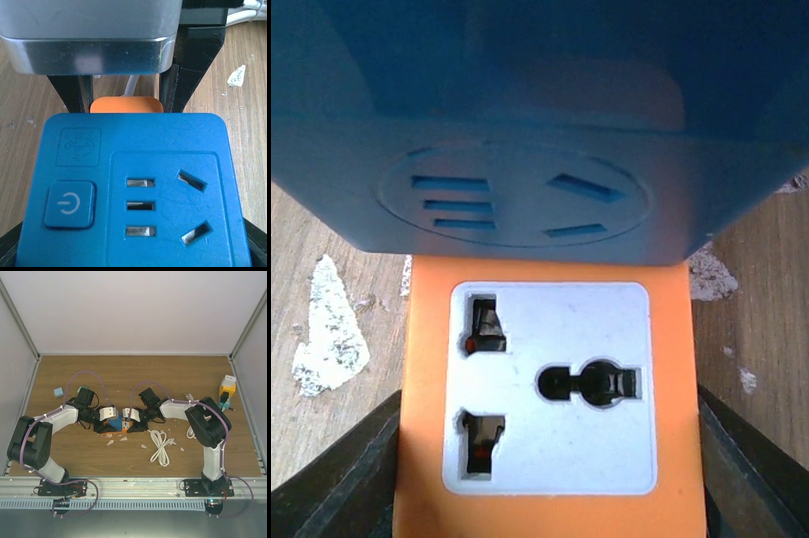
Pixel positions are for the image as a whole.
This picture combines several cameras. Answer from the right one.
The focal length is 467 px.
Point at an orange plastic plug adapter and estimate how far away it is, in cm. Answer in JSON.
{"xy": [423, 442], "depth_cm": 7.4}
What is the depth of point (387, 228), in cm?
6.9
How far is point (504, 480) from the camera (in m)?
0.072
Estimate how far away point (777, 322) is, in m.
0.111
